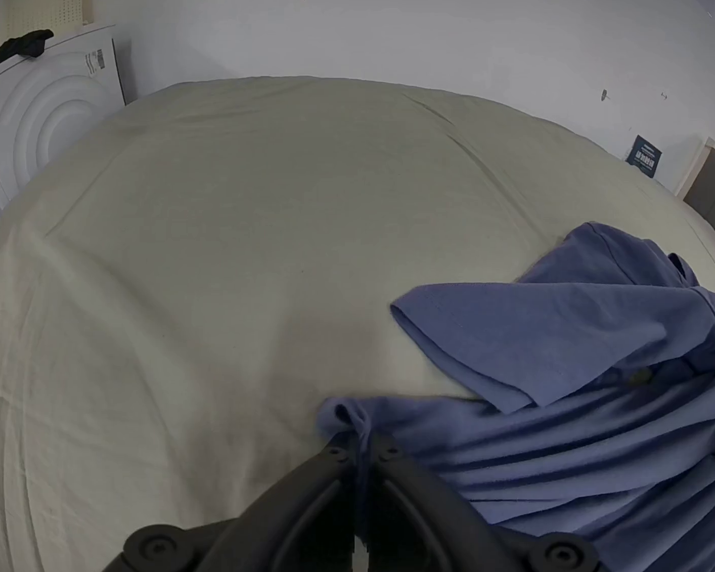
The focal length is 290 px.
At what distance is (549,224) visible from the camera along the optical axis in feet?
0.70

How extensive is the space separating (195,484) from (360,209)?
183 mm

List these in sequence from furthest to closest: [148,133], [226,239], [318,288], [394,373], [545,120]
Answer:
[545,120] → [148,133] → [226,239] → [318,288] → [394,373]

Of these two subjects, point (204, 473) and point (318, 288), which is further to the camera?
point (318, 288)

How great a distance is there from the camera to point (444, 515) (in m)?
0.05

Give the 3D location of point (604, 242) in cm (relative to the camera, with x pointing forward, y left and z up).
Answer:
(17.5, -19.9, 4.2)

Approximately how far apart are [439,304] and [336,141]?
0.22 meters

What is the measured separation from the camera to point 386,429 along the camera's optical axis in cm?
10.6

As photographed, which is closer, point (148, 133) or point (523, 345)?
point (523, 345)

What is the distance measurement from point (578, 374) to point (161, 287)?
23.0 cm

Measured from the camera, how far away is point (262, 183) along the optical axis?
214 millimetres

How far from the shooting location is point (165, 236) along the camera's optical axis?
6.68 inches

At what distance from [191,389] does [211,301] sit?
0.158 ft

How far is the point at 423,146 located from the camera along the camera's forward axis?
289 mm

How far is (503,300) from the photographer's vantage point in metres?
0.14

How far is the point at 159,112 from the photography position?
40.9 cm

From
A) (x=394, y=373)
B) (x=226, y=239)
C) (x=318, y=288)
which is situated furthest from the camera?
(x=226, y=239)

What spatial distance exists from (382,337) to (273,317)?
0.05 metres

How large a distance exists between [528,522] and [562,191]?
0.33m

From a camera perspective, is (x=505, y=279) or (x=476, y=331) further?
(x=505, y=279)

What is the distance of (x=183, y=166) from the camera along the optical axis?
9.39 inches

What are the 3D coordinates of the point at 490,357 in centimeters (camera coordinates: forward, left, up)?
(12.0, -6.1, -3.2)

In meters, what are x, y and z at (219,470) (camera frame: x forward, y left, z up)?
(0.086, 0.054, -0.069)
